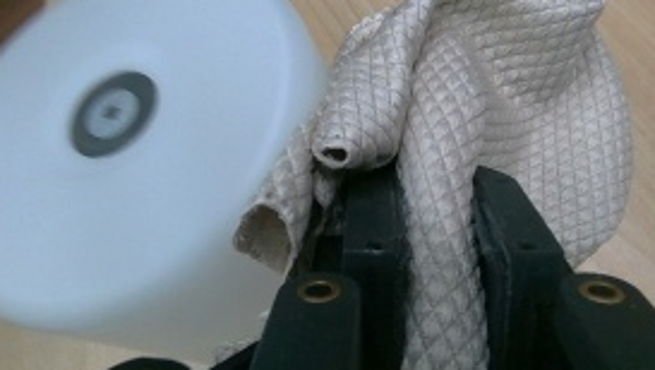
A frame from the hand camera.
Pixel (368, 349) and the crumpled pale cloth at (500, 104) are seven centimetres apart.
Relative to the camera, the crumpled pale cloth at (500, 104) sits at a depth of eleven centimetres.
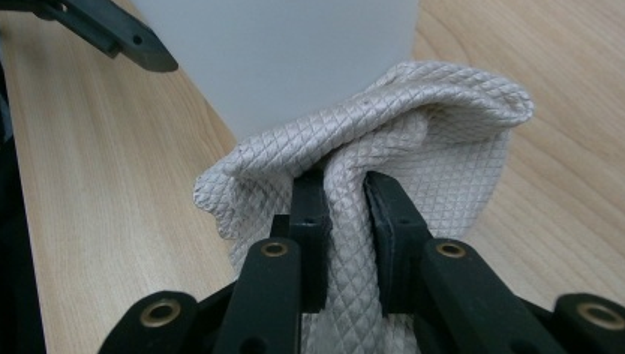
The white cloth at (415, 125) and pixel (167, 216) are fourteen centimetres apart.
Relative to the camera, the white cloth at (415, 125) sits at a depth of nine centimetres.
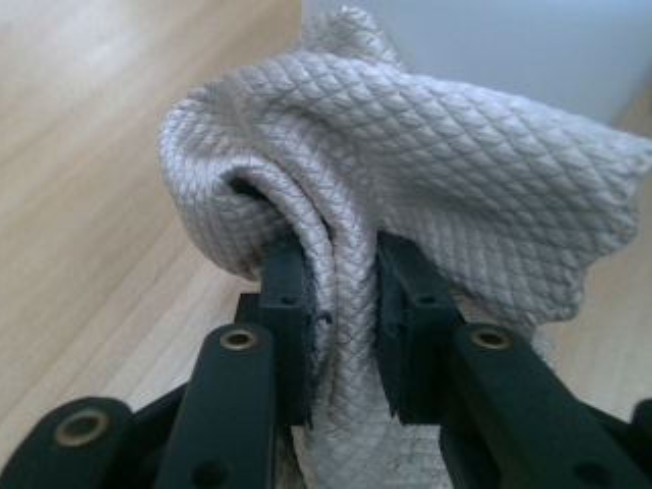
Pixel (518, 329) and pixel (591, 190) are three centimetres apart.
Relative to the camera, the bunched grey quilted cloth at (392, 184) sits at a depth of nine centimetres.
